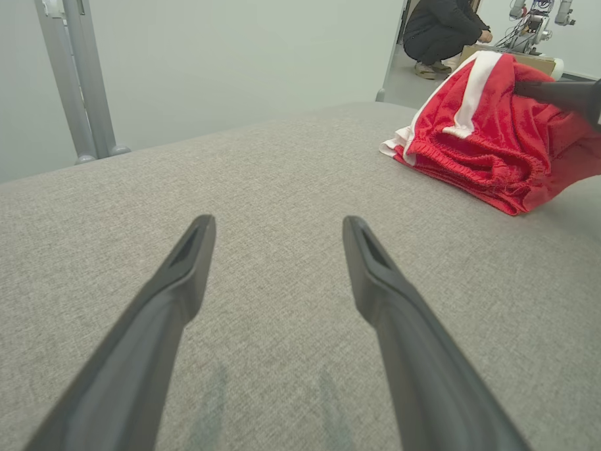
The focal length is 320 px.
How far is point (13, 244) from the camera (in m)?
0.199
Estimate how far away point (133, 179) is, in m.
0.282
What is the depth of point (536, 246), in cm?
25.0
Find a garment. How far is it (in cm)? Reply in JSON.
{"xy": [492, 140], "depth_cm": 29.4}
